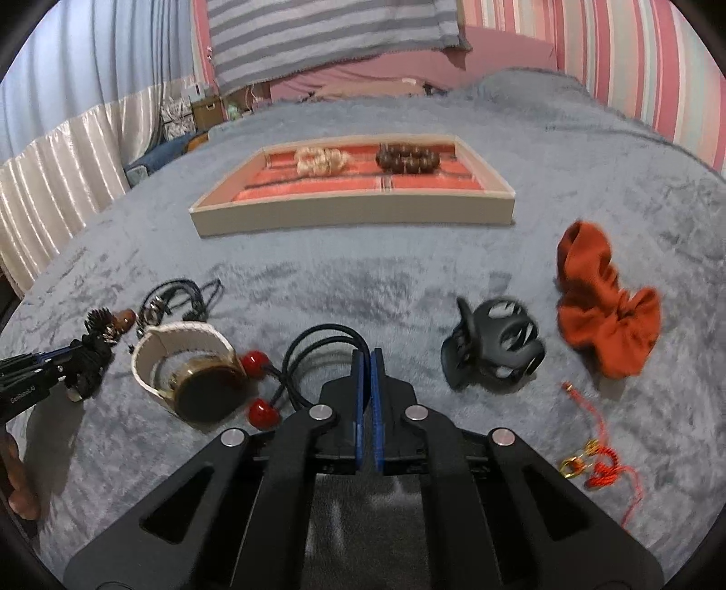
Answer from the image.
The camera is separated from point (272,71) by 139.6 cm.
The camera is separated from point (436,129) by 57.6 cm.
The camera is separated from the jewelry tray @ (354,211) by 24.3 cm.
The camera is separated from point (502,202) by 22.6 cm.
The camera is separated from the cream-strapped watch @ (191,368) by 10.9 cm.
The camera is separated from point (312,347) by 15.5 cm.
